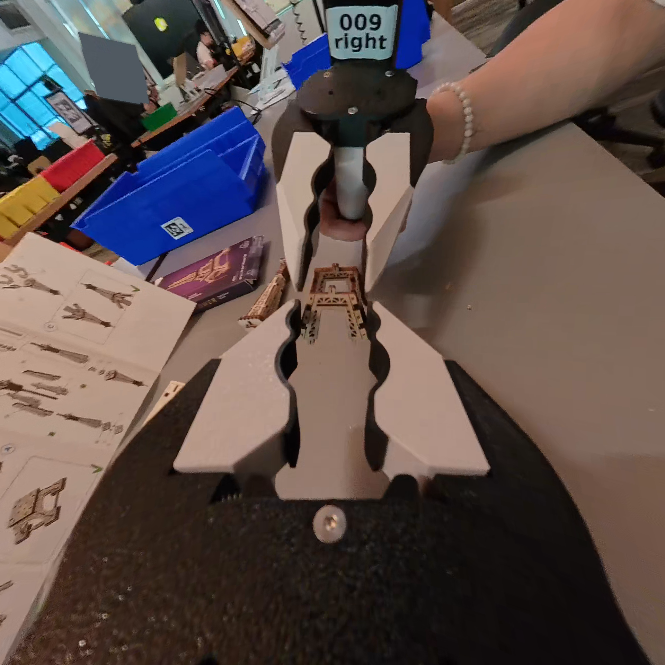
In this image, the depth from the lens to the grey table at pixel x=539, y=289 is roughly 0.19 metres.
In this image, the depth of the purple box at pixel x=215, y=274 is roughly 0.34 metres.
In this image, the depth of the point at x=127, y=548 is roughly 0.05 metres.
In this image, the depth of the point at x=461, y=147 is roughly 0.27 metres.
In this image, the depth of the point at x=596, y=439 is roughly 0.13 metres.
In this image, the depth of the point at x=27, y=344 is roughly 0.25 metres.
